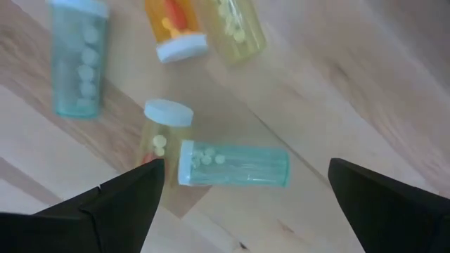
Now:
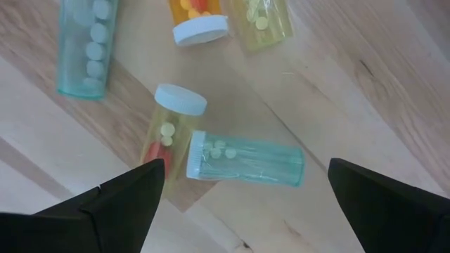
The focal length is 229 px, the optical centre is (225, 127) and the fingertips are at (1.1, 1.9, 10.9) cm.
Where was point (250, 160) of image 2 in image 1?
[239, 164]
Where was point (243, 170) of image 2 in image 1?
[233, 174]
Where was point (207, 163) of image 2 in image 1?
[198, 170]
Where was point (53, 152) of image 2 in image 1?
[53, 168]
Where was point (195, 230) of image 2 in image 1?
[193, 235]
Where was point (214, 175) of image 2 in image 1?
[205, 180]
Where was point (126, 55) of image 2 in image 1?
[117, 75]
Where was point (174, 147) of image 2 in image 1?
[167, 156]
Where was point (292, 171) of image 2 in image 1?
[278, 172]
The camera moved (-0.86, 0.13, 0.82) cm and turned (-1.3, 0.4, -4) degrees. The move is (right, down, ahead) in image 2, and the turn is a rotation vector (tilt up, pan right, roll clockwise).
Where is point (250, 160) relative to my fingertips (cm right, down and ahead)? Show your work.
Match in image 1: (239, 164)
Lens distortion: small
With the camera's turn undone = (239, 164) rotated by (1.3, -0.4, 4) degrees = (235, 160)
Parallax in x = 235 - 250 = -15 px
Pixels from centre = 235 - 225 = 10 px
Depth = (focal length * move right - pixels from centre * move ahead) / parallax = (229 * (-0.86) - 10 * 0.82) / (-15) = (-196.94 - 8.2) / (-15) = -205.14 / (-15) = 13.7 cm
Right of the camera = (x - centre x) * depth / focal length = (250 - 225) * 13.7 / 229 = 1.5 cm
Down from the camera = (y - centre y) * depth / focal length = (160 - 127) * 13.7 / 229 = 2.0 cm
Offset = (right, down, depth) - fingertips = (1.5, 2.0, 13.7) - (1.1, 1.9, 10.9) = (0.4, 0.1, 2.8) cm
Between the fingers? no
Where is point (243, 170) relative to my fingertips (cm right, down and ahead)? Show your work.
Match in image 1: (233, 174)
Lens distortion: small
With the camera's turn undone = (233, 174) rotated by (1.3, -0.4, 4) degrees = (228, 169)
Parallax in x = 228 - 243 = -15 px
Pixels from centre = 228 - 225 = 3 px
Depth = (focal length * move right - pixels from centre * move ahead) / parallax = (229 * (-0.86) - 3 * 0.82) / (-15) = (-196.94 - 2.46) / (-15) = -199.4 / (-15) = 13.3 cm
Right of the camera = (x - centre x) * depth / focal length = (243 - 225) * 13.3 / 229 = 1.0 cm
Down from the camera = (y - centre y) * depth / focal length = (170 - 127) * 13.3 / 229 = 2.5 cm
Offset = (right, down, depth) - fingertips = (1.0, 2.5, 13.3) - (1.1, 1.9, 10.9) = (-0.1, 0.6, 2.4) cm
Between the fingers? no
